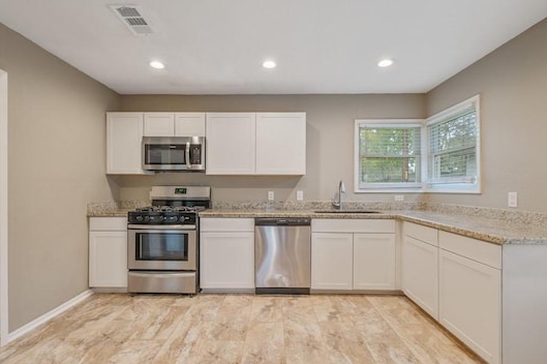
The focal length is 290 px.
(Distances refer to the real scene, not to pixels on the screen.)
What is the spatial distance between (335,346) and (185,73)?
2969mm

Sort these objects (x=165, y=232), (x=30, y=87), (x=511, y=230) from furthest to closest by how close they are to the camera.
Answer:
(x=165, y=232) → (x=30, y=87) → (x=511, y=230)

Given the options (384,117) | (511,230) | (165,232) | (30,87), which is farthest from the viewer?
(384,117)

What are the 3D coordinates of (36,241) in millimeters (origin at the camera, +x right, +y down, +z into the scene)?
(-2071, 521, 2490)

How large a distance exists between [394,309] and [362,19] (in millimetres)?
2624

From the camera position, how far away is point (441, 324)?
7.99 ft

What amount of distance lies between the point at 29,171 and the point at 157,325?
1.72 metres

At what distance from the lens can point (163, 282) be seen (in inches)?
125

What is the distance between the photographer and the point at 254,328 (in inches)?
97.3

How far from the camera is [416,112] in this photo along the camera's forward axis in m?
3.94

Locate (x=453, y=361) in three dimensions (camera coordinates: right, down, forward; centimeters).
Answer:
(125, 125, 204)

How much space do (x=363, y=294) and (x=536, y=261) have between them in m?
1.80

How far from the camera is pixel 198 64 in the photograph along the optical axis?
115 inches

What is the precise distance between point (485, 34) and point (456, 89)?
3.04ft

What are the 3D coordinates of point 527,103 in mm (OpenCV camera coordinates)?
(1985, -608, 2338)

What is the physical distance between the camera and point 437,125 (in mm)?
3680

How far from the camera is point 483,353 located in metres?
1.93

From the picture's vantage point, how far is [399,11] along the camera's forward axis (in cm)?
207

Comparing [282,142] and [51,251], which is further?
[282,142]

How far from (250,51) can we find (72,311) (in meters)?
3.02

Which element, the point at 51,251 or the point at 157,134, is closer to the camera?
the point at 51,251

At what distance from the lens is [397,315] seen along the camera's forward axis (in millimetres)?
2765
